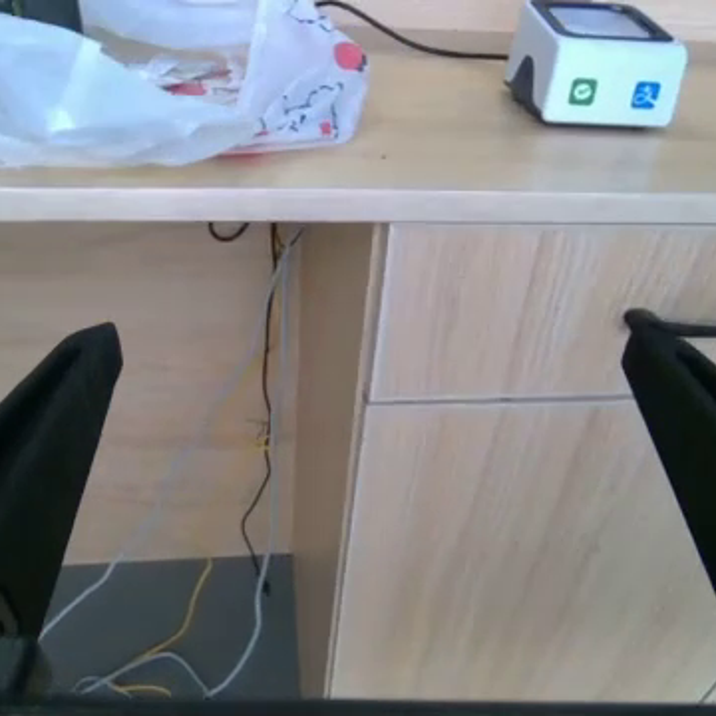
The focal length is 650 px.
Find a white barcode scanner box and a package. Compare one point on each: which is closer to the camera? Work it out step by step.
White barcode scanner box: at (597, 62), depth ≈ 44.0 cm
Package: at (84, 88), depth ≈ 28.1 cm
Comparison: 28.1 < 44.0
Closer to the camera: package
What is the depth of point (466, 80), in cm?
52.9
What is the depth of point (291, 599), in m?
1.153
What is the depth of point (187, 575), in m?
1.179
